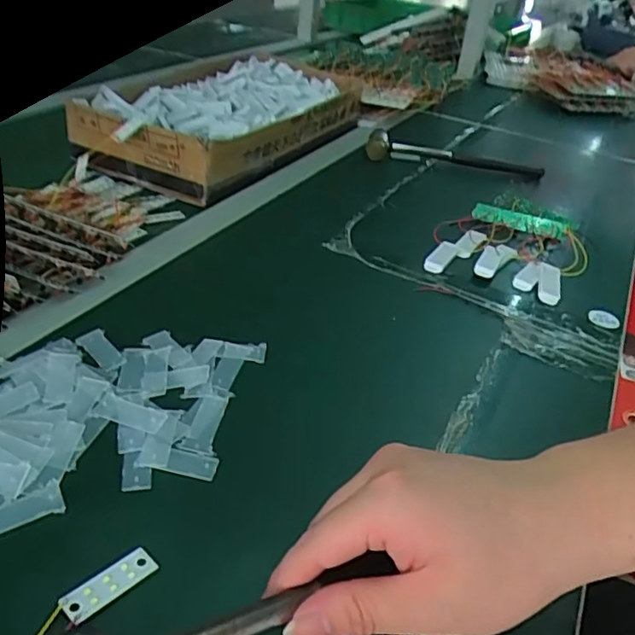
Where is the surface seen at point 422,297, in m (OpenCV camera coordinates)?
(0.098, -0.019, 0.539)

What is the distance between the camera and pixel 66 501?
0.323 meters

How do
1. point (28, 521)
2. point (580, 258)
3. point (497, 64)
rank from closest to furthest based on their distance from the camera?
point (28, 521) → point (580, 258) → point (497, 64)

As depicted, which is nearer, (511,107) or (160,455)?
(160,455)

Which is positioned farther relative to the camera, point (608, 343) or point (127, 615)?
point (608, 343)

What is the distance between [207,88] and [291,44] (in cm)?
69.6

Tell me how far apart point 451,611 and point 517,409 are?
0.775 feet

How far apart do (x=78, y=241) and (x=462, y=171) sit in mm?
533

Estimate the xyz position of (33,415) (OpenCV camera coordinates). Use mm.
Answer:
(-177, 61, 360)

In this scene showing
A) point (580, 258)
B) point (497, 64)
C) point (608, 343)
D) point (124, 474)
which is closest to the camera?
point (124, 474)

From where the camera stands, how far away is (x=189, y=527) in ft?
1.054

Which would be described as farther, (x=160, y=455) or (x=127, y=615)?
(x=160, y=455)

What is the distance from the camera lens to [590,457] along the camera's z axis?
26.6 cm

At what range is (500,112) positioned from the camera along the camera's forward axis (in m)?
1.092

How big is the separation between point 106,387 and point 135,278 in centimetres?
14.3

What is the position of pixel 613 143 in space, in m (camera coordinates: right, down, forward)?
(0.527, -0.310, 1.030)

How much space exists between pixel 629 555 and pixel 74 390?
32.8 cm

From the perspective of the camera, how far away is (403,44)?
1.420m

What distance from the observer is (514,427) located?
0.416m

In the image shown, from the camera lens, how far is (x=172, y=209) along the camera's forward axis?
25.16 inches

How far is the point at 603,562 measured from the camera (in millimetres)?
233

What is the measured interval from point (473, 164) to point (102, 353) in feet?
1.997

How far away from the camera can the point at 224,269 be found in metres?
0.550
